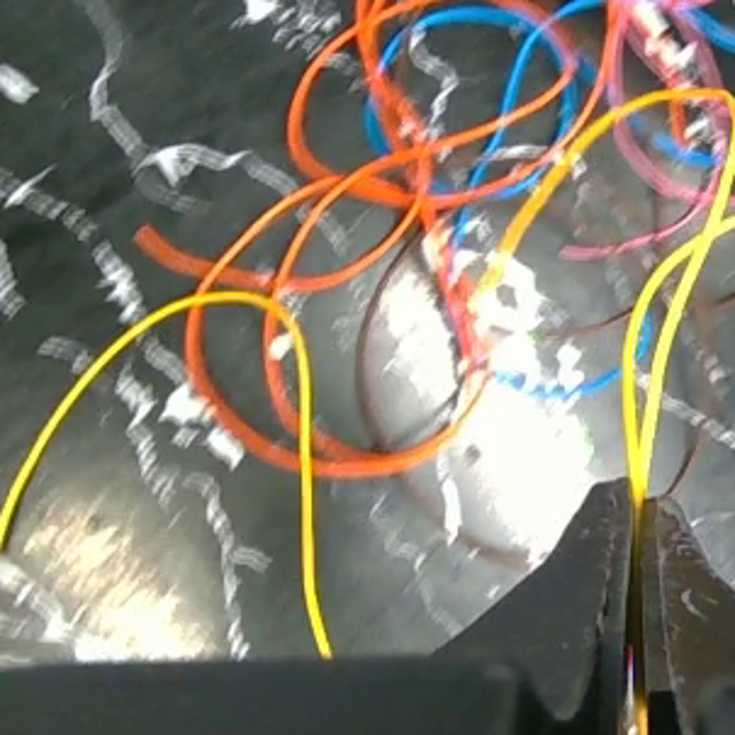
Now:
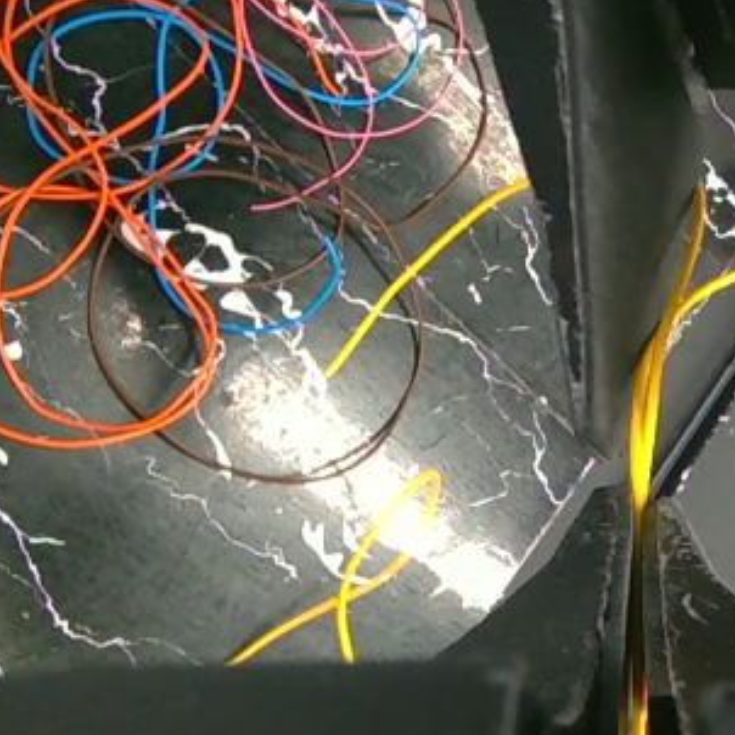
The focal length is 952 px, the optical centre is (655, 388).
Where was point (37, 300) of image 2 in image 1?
[318, 299]
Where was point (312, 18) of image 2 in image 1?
[683, 59]
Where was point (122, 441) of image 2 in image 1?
[356, 472]
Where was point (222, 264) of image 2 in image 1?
[511, 305]
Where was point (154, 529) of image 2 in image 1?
[359, 576]
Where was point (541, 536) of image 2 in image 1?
out of view
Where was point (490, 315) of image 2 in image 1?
out of view
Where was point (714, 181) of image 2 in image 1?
out of view
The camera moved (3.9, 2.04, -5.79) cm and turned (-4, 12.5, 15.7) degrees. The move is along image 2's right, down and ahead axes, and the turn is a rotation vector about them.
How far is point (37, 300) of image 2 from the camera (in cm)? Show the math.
In image 1: (318, 299)
Lens distortion: too large to triangulate
Depth by eye ≈ 30.8 cm
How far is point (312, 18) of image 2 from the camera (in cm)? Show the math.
In image 1: (683, 59)
Lens distortion: small
Without the rotation = (683, 59) rotated by (4, -12.5, -15.7) degrees = (368, 7)
Disparity in x = 368 − 312 = 56 px
Pixels from centre = 368 − 655 = -287 px
Depth = (focal length × move right − pixels from centre × move ahead) / disparity = (952 × 3.9 − (-287) × (-5.79)) / 56 = (3712.8 − 1661.73) / 56 = 2051.07 / 56 = 36.6 cm
